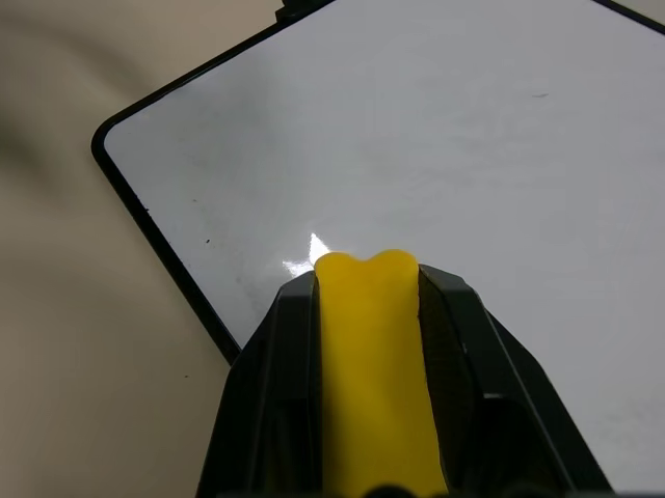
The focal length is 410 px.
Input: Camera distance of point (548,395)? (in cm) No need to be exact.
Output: 6 centimeters
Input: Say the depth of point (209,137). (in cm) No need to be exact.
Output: 15 centimeters
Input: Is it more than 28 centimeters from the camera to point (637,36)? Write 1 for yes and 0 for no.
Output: 0
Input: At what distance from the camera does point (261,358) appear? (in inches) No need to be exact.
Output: 3 inches
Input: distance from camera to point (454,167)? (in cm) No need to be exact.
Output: 14 centimeters
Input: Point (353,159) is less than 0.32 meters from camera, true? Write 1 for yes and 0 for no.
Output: 1
